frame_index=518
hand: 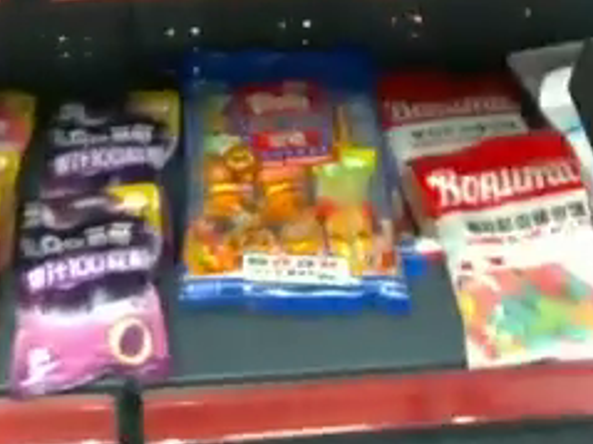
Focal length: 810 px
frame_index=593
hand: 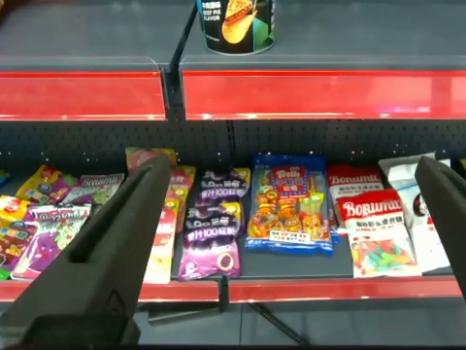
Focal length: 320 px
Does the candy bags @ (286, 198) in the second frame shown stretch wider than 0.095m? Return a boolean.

True

